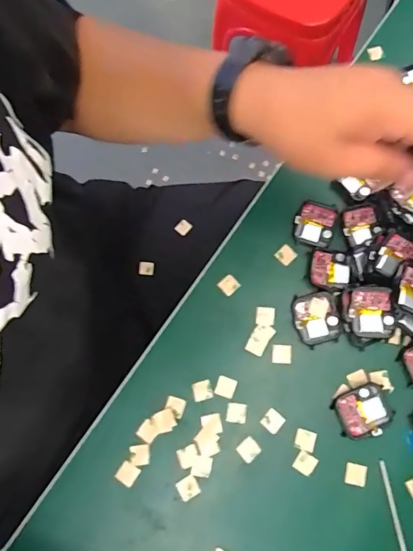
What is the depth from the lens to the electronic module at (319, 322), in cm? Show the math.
Edge pixels: (309, 293), (322, 343)
Physical size parallel to the image plane ≈ 4.6 cm
Size in the image = sqrt((322 - 309)^2 + (343 - 293)^2) = 52 px
Focal length ≈ 420 px
Distance from the camera = focal length * physical size / size in the image = 420 * 4.6 / 52 = 37.2 cm
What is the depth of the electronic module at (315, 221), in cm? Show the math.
Edge pixels: (319, 204), (308, 245)
Physical size parallel to the image plane ≈ 4.1 cm
Size in the image = sqrt((319 - 308)^2 + (245 - 204)^2) = 42 px
Distance from the camera = focal length * physical size / size in the image = 420 * 4.1 / 42 = 41.0 cm
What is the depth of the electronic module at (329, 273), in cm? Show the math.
Edge pixels: (308, 272), (351, 272)
Physical size parallel to the image plane ≈ 4.0 cm
Size in the image = 351 - 308 = 43 px
Distance from the camera = focal length * physical size / size in the image = 420 * 4.0 / 43 = 39.1 cm
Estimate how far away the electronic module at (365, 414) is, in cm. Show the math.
Edge pixels: (339, 422), (387, 403)
Physical size parallel to the image plane ≈ 4.4 cm
Size in the image = sqrt((387 - 339)^2 + (422 - 403)^2) = 52 px
Distance from the camera = focal length * physical size / size in the image = 420 * 4.4 / 52 = 35.5 cm
